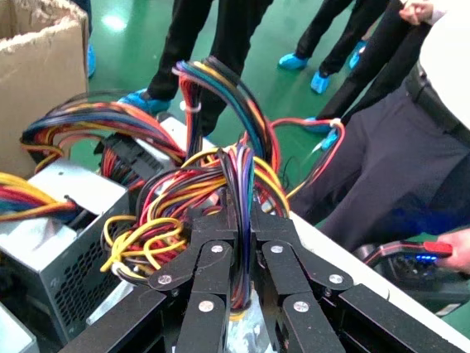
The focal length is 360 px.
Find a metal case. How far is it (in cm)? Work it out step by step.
Location: (59, 255)
Opposite edges: (21, 282), (127, 199)
Span in pixels = √((127 − 21)² + (282 − 199)²) = 135 px
Actual span ≈ 8.8 cm
Depth = focal length × actual span / span in pixels = 360 × 8.8 / 135 = 23.5 cm
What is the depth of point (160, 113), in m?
1.72
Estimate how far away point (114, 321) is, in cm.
8.6
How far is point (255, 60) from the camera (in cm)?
228.9
